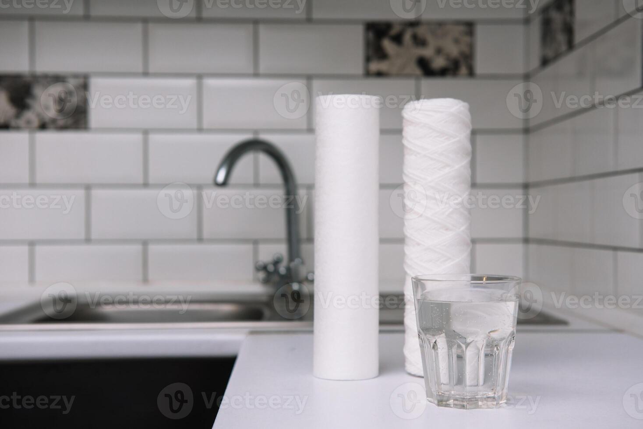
- Tell me how far into the scene the sink basin at column 166, row 313 sits, measured from the camera. No need to be exact.
- About 52 in.
- Which sits in front relative to the camera, the kitchen faucet at column 290, row 210 or the string wound filter cartridge at column 435, row 200?
- The string wound filter cartridge.
- what depth is the glass of water at column 467, row 337 at
No need to be exact.
- About 29 in.
- Given 80 in, is pixel column 101, row 286 nearer the camera than that? Reply YES or NO.
- YES.
